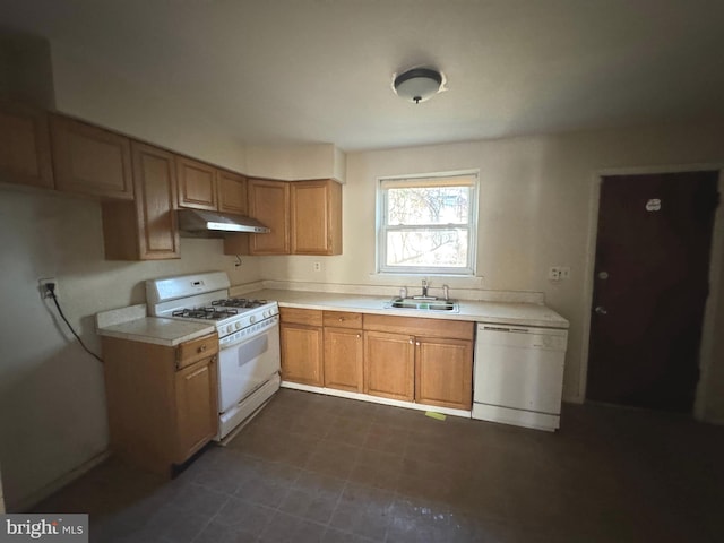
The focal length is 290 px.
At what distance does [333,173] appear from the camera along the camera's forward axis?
287 centimetres

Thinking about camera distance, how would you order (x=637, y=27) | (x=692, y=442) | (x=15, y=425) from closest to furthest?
(x=637, y=27) < (x=15, y=425) < (x=692, y=442)

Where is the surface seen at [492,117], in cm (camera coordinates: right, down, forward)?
(99, -117, 221)

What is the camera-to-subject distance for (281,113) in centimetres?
220

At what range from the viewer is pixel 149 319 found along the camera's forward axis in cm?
215

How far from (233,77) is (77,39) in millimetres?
688

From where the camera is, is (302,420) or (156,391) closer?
(156,391)

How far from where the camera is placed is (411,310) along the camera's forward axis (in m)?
2.49

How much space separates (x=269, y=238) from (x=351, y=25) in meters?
2.13

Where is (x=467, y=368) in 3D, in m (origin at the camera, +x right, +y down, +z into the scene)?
(0.87, 0.80, 2.41)

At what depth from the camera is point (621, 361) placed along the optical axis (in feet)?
8.34

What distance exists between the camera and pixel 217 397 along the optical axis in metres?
2.11

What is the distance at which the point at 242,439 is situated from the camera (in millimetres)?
2195

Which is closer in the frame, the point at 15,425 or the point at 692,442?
the point at 15,425

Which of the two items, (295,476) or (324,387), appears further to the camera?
(324,387)

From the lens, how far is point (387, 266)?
10.4 ft

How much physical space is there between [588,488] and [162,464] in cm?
264

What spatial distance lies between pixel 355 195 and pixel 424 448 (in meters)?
2.40

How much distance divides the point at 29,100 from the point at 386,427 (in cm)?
297

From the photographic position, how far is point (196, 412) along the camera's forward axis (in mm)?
1931

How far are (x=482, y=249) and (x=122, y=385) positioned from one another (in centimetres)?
303

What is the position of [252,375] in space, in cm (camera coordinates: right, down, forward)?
(-92, 87, 246)

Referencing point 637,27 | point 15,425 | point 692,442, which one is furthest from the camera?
point 692,442
